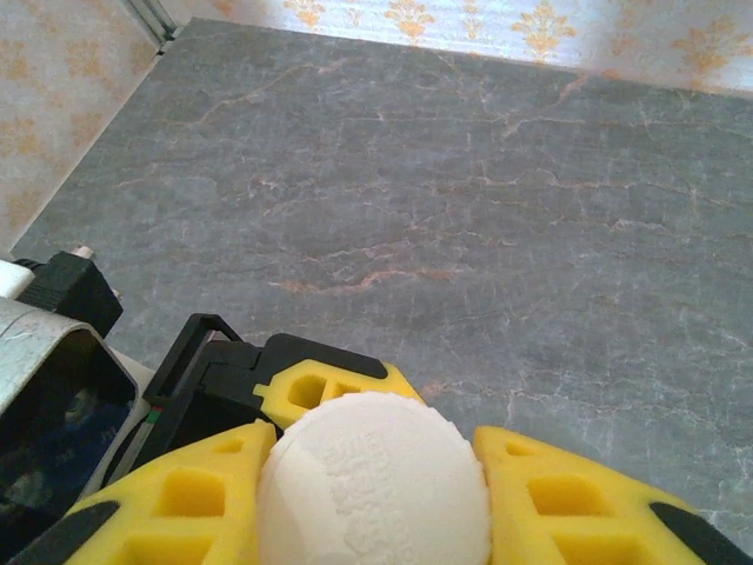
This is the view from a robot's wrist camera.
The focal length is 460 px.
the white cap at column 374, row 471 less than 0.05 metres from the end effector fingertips Yes.
